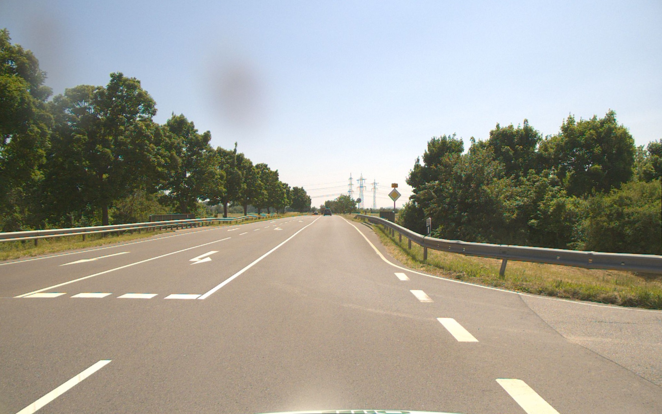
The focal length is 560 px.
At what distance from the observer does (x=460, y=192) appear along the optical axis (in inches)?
1452

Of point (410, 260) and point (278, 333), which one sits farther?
point (410, 260)

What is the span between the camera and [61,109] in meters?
31.4

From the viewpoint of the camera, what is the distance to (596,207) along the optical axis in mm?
29477

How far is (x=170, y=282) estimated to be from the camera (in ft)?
38.6

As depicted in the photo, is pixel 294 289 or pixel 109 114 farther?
pixel 109 114

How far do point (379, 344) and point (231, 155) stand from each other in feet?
211

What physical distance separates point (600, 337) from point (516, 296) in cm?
351

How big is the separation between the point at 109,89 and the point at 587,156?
114 feet

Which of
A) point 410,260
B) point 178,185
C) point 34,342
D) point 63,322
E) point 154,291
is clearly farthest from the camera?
point 178,185

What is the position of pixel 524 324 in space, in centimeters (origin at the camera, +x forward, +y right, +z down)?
(771, 260, 159)

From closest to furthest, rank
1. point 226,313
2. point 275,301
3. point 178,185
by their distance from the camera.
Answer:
point 226,313, point 275,301, point 178,185

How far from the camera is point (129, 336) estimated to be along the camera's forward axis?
6774mm

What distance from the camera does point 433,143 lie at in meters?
55.8

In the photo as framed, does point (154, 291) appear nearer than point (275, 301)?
No

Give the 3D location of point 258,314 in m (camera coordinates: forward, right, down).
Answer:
(8.26, -1.16, 1.56)

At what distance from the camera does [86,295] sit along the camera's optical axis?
9.80 m

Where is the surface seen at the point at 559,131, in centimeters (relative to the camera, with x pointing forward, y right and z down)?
(4389, 1755, -541)

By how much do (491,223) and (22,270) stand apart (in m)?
28.5

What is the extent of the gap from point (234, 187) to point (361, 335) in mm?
63314

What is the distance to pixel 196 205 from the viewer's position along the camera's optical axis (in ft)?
180

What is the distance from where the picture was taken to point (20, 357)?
578 cm

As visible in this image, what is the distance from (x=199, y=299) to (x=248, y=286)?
1810mm
